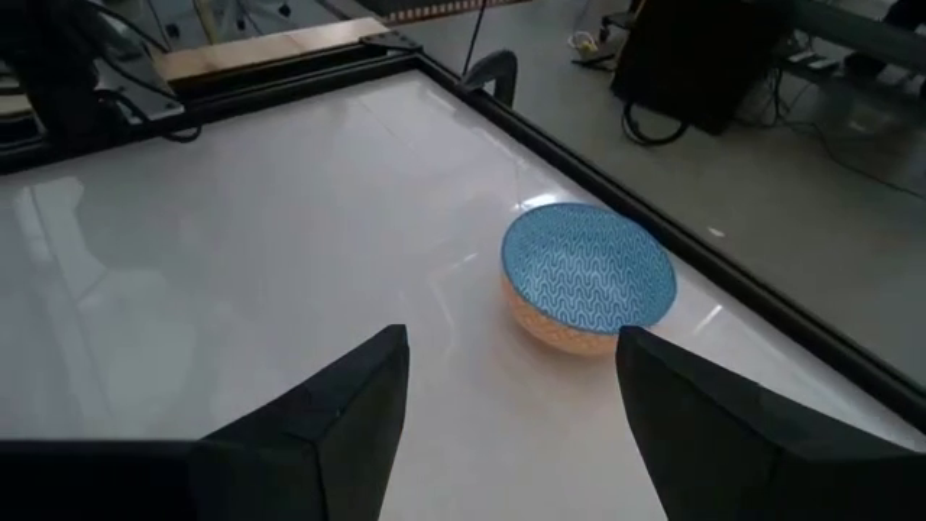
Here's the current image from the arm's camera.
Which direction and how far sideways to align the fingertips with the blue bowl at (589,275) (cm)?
right by 8.0cm
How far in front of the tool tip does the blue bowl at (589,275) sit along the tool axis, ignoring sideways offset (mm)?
228mm
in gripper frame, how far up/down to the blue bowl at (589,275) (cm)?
down by 7.5cm
